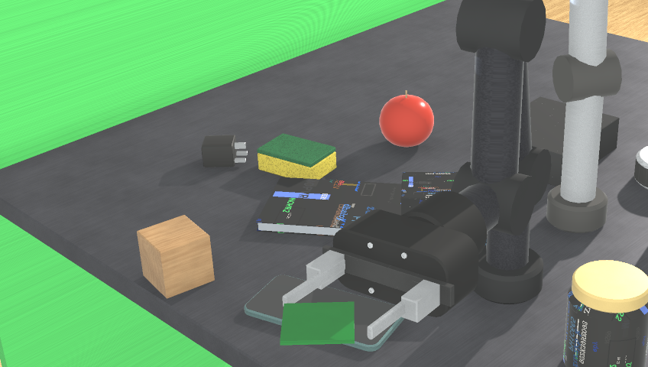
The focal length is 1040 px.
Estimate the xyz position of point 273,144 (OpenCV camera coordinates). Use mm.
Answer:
(-69, -52, 1404)

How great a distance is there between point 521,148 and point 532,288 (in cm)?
16.3

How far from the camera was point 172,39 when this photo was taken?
1.59 m

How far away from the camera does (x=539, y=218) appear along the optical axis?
1.26m

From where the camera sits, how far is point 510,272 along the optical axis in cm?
109.0

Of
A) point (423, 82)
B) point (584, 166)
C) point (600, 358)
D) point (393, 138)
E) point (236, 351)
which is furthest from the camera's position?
point (423, 82)

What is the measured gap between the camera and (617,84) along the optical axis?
1.15m

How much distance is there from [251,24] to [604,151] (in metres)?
0.62

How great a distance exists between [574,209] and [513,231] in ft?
0.84

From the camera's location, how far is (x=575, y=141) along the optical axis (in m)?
1.18

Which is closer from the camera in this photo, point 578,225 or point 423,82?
point 578,225

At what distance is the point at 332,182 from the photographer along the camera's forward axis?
52.72 inches

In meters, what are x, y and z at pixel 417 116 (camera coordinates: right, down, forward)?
(0.127, -0.091, 1.410)

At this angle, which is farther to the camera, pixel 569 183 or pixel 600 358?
pixel 569 183

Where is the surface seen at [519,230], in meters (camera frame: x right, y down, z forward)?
(0.186, 0.045, 0.989)

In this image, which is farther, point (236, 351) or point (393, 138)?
point (393, 138)

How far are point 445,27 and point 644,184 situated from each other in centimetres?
67.2

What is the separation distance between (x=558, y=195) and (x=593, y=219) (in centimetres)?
5.1

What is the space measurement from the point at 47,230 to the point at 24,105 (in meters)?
0.24

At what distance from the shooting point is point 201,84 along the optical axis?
5.448 feet

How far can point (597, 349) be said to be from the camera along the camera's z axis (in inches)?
37.36

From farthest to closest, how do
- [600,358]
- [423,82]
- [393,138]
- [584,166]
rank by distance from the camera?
1. [423,82]
2. [393,138]
3. [584,166]
4. [600,358]

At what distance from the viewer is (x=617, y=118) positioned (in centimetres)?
139.3
